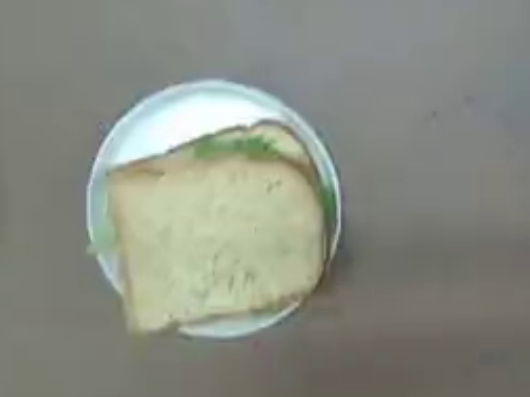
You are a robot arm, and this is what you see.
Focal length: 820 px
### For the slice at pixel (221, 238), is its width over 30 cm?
No

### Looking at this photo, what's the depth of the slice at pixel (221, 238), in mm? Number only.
572

